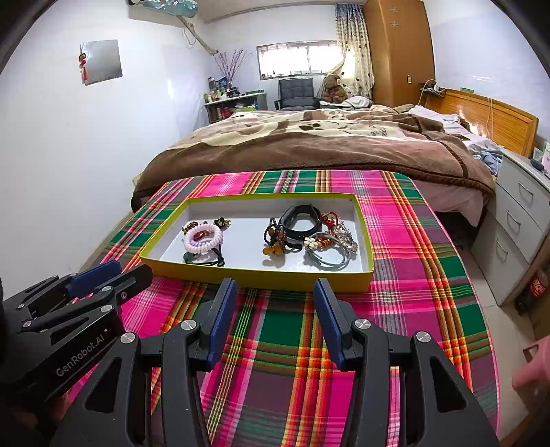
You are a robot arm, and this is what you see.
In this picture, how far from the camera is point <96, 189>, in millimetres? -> 1082 millimetres or so.
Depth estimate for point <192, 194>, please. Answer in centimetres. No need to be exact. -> 44 centimetres.
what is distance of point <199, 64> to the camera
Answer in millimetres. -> 2000 millimetres from the camera.
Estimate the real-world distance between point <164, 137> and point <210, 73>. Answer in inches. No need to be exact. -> Roughly 57 inches in a straight line.
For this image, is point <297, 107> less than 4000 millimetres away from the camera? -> Yes
